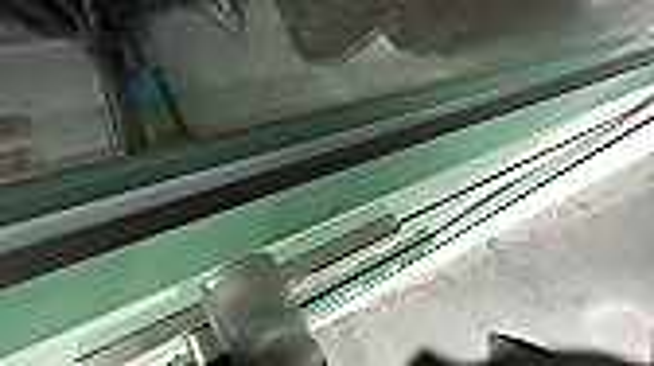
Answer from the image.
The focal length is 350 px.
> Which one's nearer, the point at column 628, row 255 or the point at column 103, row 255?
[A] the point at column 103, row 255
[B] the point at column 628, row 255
A
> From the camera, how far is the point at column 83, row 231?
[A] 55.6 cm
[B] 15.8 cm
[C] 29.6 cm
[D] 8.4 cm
B
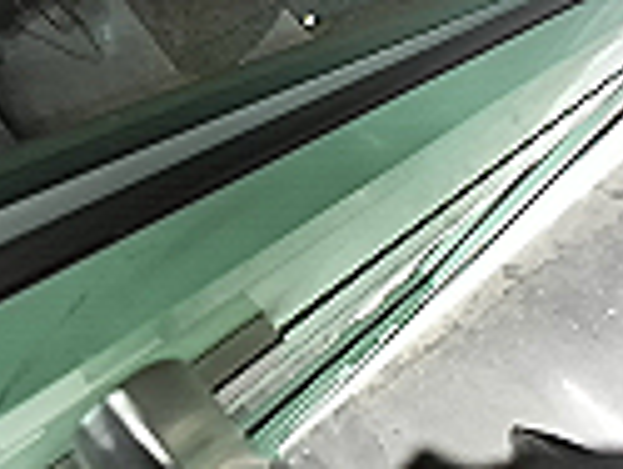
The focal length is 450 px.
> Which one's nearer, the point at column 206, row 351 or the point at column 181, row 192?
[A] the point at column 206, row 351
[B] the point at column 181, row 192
B
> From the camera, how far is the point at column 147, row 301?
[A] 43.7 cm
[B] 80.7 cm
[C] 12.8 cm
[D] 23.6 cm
C
